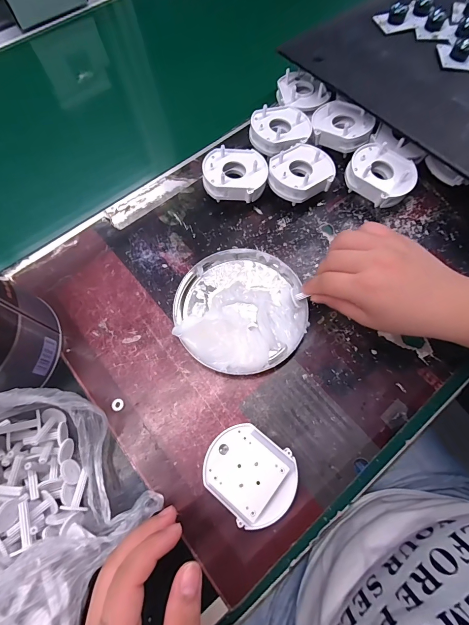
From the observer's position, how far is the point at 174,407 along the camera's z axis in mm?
283

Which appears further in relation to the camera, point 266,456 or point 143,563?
point 266,456

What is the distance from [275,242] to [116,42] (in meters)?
0.662

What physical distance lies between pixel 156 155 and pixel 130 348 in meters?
0.799

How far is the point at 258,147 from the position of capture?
363 millimetres

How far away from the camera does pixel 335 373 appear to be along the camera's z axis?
0.290 meters

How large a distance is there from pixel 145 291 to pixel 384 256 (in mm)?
227

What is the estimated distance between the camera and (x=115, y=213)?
0.365 m

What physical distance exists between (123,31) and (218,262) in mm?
638

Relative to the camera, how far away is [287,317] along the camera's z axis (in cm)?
30.5

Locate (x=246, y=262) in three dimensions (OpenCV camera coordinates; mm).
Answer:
(13, -54, 333)

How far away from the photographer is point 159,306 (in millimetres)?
319

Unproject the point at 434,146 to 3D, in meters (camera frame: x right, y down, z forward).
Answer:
(0.203, -0.168, 0.314)

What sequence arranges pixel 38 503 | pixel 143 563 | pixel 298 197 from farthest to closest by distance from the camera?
pixel 298 197 → pixel 38 503 → pixel 143 563

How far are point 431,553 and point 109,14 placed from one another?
0.946 metres

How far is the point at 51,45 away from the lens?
54.4cm

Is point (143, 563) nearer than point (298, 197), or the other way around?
point (143, 563)

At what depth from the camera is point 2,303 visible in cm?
23.6

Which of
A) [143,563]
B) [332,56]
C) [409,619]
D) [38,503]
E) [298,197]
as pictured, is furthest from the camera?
[332,56]

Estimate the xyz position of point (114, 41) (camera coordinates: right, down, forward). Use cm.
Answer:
(-25.6, -57.8, 66.2)

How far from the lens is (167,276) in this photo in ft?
1.089

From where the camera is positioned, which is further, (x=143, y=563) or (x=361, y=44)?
(x=361, y=44)

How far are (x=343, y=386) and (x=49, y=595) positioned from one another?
266 millimetres
